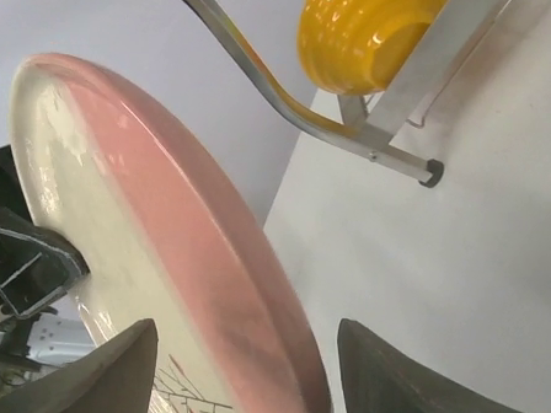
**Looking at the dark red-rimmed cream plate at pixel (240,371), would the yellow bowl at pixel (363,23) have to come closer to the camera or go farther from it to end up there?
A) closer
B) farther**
A

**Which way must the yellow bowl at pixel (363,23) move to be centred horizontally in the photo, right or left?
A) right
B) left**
B

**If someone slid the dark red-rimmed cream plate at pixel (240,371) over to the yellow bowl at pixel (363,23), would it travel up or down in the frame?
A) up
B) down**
A

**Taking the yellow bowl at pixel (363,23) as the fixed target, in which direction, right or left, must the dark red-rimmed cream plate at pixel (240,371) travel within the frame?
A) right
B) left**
A

